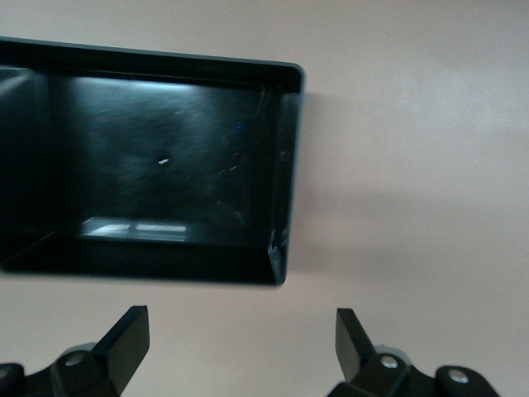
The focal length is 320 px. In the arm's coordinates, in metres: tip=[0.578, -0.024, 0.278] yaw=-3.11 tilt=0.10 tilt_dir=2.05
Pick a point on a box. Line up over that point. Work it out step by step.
Box: pixel (147, 161)
Spot straight below the gripper: (247, 201)
Error right in the picture ~ -0.127 m
Error up in the picture ~ 0.057 m
Picture right, in the arm's axes = (cos(yaw), sin(yaw)) = (cos(-3.11), sin(-3.11)) = (-1.000, -0.032)
Picture up, in the arm's axes = (-sin(yaw), cos(yaw)) = (0.032, -1.000)
Move = error right * picture right + error up * picture up = -0.127 * (-1.000, -0.032) + 0.057 * (0.032, -1.000) = (0.129, -0.053) m
Goal = tip + move = (0.578, -0.024) + (0.129, -0.053) = (0.707, -0.077) m
Distance to move = sqrt(0.129**2 + (-0.053)**2) = 0.139 m
Lined up to begin with (within 0.02 m)? 0.139 >= 0.02, so no
